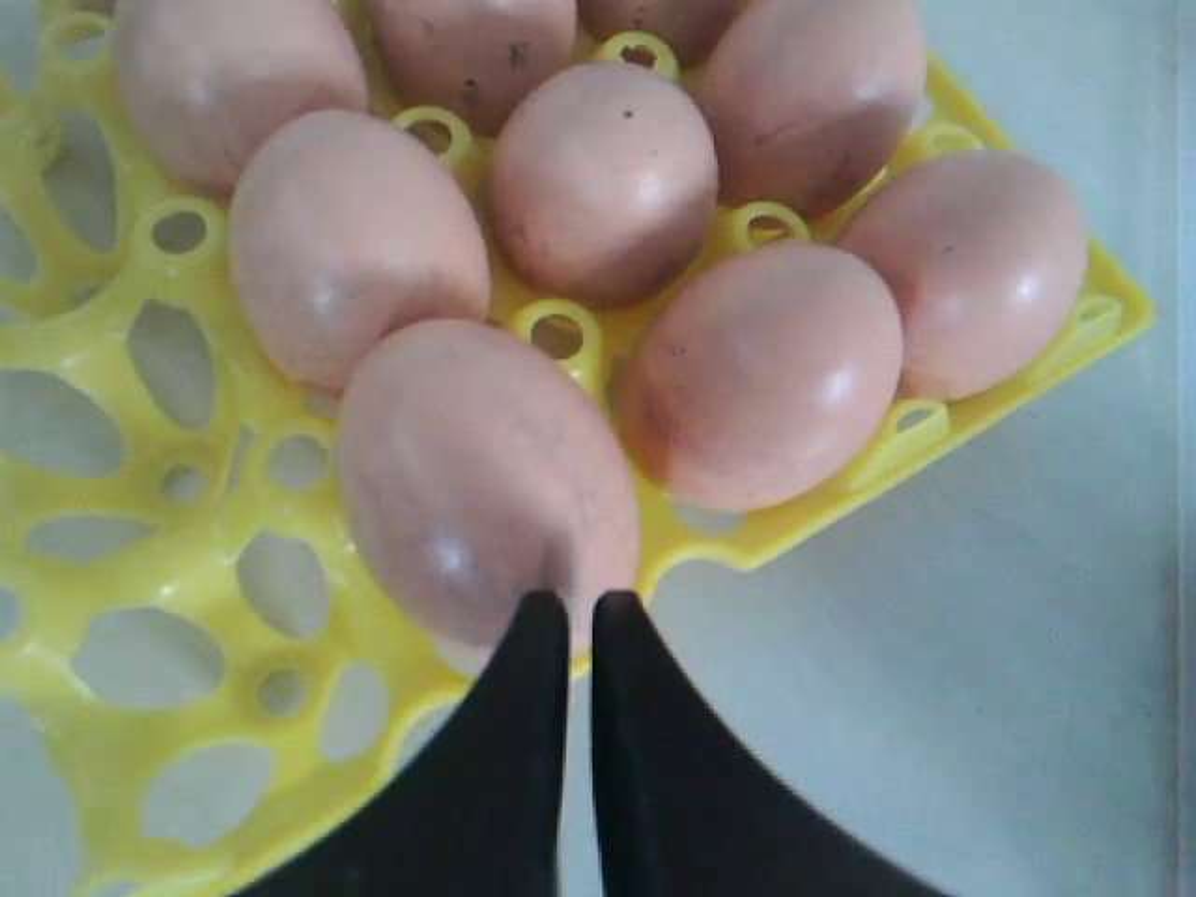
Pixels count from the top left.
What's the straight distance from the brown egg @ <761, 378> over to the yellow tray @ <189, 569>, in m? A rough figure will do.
Approximately 0.10 metres.
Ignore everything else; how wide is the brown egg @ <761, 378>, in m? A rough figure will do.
Approximately 0.05 metres.
